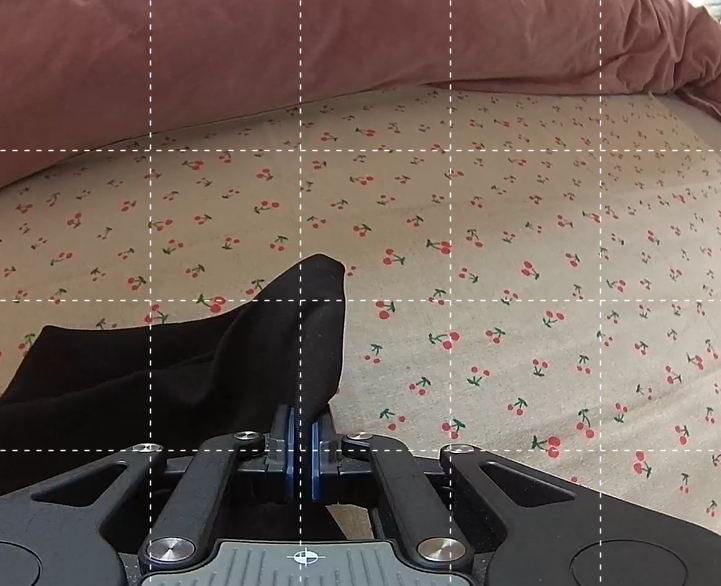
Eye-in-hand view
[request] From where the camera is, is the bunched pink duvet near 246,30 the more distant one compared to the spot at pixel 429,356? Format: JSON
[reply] {"estimate": true}
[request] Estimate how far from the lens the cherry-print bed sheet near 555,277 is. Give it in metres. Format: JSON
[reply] {"estimate_m": 0.300}
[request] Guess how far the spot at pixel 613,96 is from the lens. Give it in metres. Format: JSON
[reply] {"estimate_m": 0.526}
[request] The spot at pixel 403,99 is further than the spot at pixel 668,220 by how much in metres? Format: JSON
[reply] {"estimate_m": 0.075}
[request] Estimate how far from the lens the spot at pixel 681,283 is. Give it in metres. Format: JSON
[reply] {"estimate_m": 0.313}
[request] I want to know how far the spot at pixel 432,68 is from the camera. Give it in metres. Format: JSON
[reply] {"estimate_m": 0.417}
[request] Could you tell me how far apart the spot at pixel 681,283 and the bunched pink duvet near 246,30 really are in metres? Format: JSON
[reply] {"estimate_m": 0.403}
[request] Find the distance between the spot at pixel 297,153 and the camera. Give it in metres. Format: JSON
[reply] {"estimate_m": 0.364}
